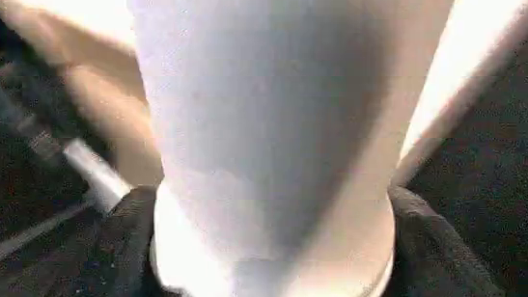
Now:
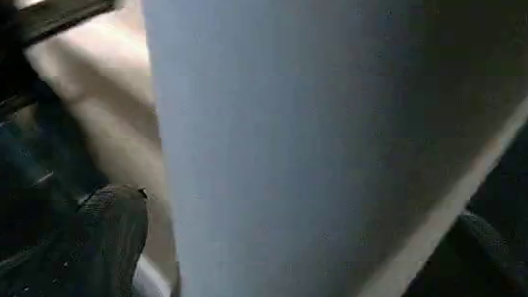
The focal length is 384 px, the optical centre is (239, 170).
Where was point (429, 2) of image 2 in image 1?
out of view
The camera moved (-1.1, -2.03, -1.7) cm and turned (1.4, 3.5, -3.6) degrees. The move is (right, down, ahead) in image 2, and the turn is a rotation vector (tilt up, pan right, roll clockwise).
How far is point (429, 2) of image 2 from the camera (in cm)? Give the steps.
Match in image 1: out of view, so can't triangulate
Depth by eye ≈ 3.8 cm
